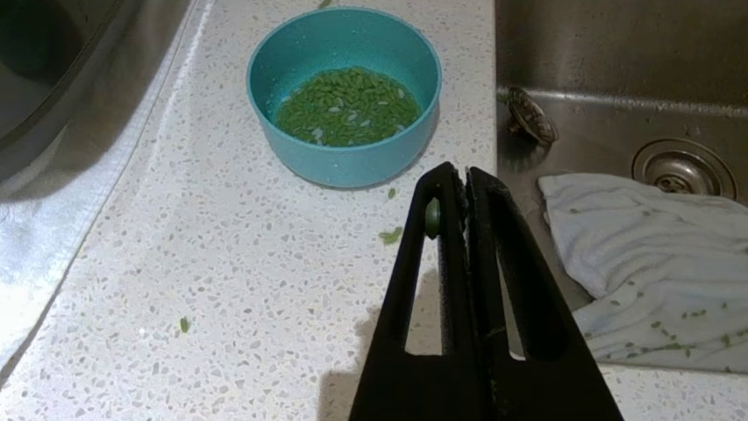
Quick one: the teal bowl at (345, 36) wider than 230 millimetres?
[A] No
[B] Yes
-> A
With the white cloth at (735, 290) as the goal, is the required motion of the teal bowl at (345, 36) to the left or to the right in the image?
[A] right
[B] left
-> A
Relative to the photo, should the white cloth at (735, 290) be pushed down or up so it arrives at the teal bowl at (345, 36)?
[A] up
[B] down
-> A
